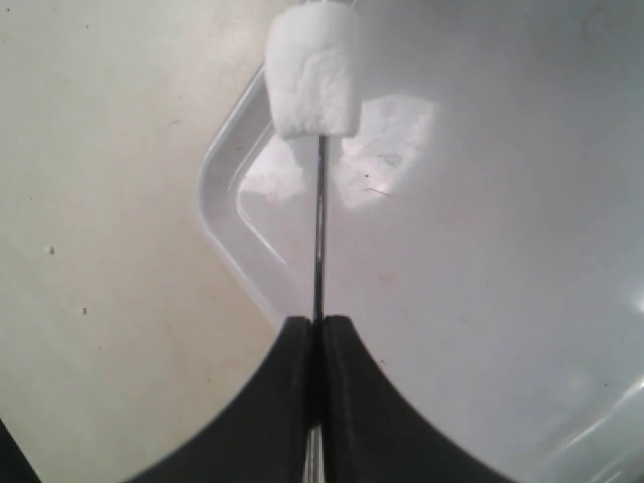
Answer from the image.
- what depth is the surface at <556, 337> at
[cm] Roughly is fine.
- Depth: 16 centimetres.
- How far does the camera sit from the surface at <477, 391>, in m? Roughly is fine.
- The depth is 0.17 metres.
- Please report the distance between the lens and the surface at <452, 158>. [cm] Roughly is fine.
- Depth: 18 centimetres.
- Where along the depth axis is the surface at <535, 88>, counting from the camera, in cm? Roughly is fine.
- About 17 centimetres.
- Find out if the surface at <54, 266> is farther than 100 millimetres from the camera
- yes
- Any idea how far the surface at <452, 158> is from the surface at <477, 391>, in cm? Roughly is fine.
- It comes to 8 centimetres.
